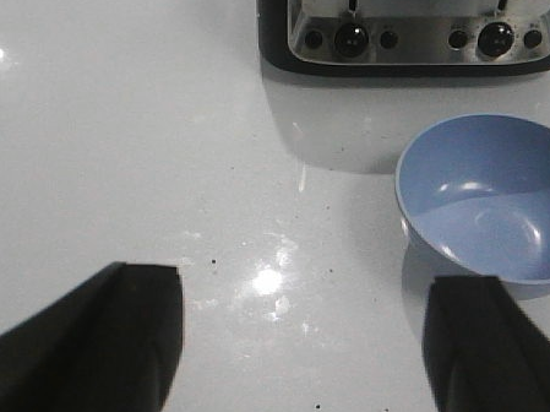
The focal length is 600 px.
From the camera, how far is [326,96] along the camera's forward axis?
502mm

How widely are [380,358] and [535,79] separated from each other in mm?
298

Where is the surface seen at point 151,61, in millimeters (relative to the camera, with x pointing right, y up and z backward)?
(-111, 129, -541)

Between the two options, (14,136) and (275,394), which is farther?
(14,136)

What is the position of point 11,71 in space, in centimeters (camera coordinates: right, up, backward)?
(-22.9, 11.8, -53.9)

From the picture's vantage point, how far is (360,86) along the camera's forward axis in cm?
50.8

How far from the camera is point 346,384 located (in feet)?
1.146

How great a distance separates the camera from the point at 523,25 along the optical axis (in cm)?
45.7

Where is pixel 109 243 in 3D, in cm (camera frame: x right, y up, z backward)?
(-11.2, -2.5, -41.9)

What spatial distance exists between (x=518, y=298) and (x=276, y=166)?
197 mm

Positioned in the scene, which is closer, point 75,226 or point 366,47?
point 75,226

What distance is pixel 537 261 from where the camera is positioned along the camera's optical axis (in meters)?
0.385

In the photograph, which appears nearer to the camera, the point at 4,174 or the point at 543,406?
the point at 543,406

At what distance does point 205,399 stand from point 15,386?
285 mm

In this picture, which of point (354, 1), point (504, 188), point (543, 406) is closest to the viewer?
point (543, 406)

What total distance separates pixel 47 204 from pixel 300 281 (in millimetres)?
193

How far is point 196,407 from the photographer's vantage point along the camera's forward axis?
1.136 feet

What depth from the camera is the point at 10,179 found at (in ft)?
1.506

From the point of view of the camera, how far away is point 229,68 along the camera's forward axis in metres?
0.532

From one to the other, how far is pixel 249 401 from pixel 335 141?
8.30 inches

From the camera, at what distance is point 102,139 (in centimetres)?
48.2

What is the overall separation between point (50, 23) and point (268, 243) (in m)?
0.336

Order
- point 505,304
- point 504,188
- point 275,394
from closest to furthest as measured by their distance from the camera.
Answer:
point 505,304, point 275,394, point 504,188
